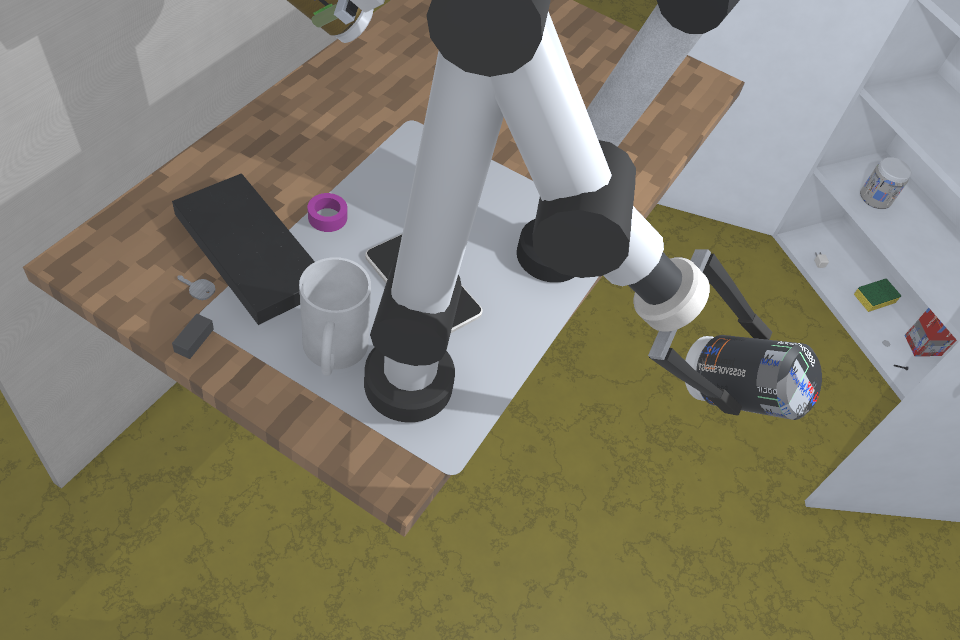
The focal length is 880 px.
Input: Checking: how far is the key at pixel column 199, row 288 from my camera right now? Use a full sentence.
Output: Measured from the camera, the key at pixel column 199, row 288 is 40.0 inches away.
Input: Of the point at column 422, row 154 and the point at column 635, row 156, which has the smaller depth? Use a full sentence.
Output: Between the point at column 635, row 156 and the point at column 422, row 154, the nearer to the camera turns out to be the point at column 422, row 154.
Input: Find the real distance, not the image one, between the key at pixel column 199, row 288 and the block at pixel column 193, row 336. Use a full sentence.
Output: The distance separating the key at pixel column 199, row 288 and the block at pixel column 193, row 336 is roughly 3.2 inches.
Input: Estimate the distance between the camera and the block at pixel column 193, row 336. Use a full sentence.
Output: The block at pixel column 193, row 336 sits 37.7 inches from the camera.
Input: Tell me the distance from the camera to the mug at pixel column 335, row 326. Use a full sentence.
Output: The distance between the lens and the mug at pixel column 335, row 326 is 35.9 inches.
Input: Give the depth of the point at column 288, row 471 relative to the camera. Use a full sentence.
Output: The point at column 288, row 471 has a depth from the camera of 70.1 inches.
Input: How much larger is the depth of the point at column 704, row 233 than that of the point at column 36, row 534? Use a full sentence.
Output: The depth of the point at column 704, row 233 minus the depth of the point at column 36, row 534 comes out to 27.5 inches.
